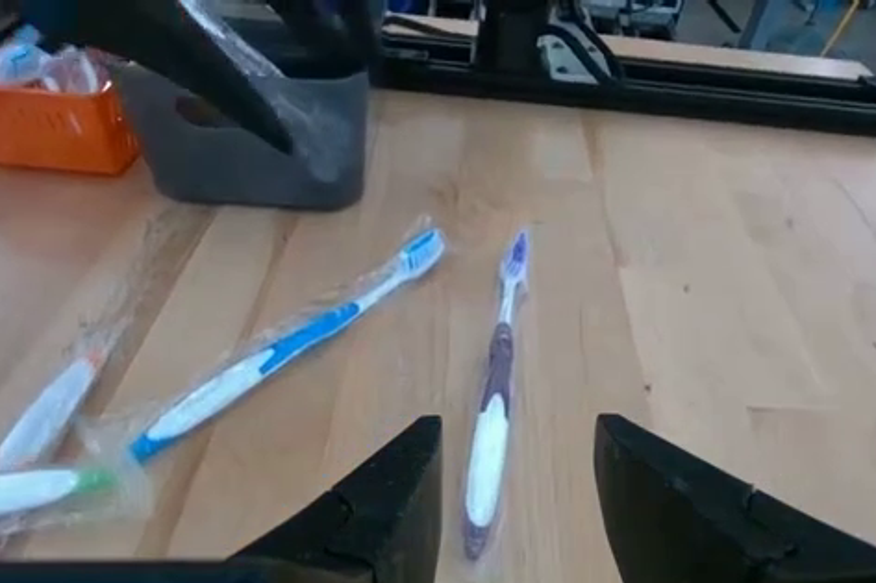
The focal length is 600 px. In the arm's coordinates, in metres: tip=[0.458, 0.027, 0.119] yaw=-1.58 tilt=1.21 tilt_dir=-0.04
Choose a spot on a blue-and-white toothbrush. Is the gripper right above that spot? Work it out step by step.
Blue-and-white toothbrush: at (421, 252)
Going straight down, the gripper lands: below the picture
Gap right in the picture ≈ -0.026 m
Gap up in the picture ≈ 0.200 m
Picture right, in the arm's axes = (cos(yaw), sin(yaw)) = (cos(-1.58), sin(-1.58)) = (-0.009, -1.000)
Picture up, in the arm's axes = (-sin(yaw), cos(yaw)) = (1.000, -0.009)
Move = gap right · picture right + gap up · picture up = -0.026 · (-0.009, -1.000) + 0.200 · (1.000, -0.009) = (0.200, 0.024) m
Goal = tip + move = (0.458, 0.027) + (0.200, 0.024) = (0.658, 0.051) m
Distance to move = √(0.200² + 0.024²) = 0.201 m
Lined up (within 0.02 m)? 0.201 ≥ 0.02, so no
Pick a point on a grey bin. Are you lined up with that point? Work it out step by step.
Grey bin: at (215, 165)
Going straight down, the gripper lands: below the picture
Gap right in the picture ≈ -0.143 m
Gap up in the picture ≈ 0.244 m
Picture right, in the arm's axes = (cos(yaw), sin(yaw)) = (cos(-1.58), sin(-1.58)) = (-0.009, -1.000)
Picture up, in the arm's axes = (-sin(yaw), cos(yaw)) = (1.000, -0.009)
Move = gap right · picture right + gap up · picture up = -0.143 · (-0.009, -1.000) + 0.244 · (1.000, -0.009) = (0.245, 0.141) m
Goal = tip + move = (0.458, 0.027) + (0.245, 0.141) = (0.703, 0.168) m
Distance to move = √(0.245² + 0.141²) = 0.283 m
Lined up (within 0.02 m)? 0.283 ≥ 0.02, so no
